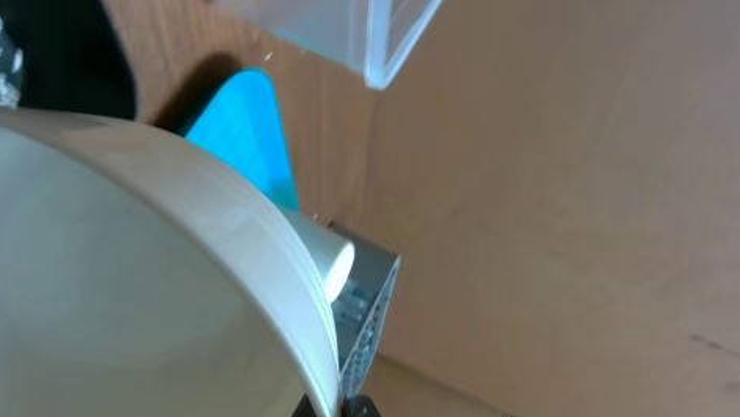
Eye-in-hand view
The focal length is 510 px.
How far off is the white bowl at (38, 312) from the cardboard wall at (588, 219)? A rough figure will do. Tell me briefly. Best guess: 663 mm.
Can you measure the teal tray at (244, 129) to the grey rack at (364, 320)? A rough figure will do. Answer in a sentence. The distance is about 357 mm.
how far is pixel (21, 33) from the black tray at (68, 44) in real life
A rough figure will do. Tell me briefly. Close to 17 mm.
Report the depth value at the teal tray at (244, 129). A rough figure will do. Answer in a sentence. It's 346 mm away.
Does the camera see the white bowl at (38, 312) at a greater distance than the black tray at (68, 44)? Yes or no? No.
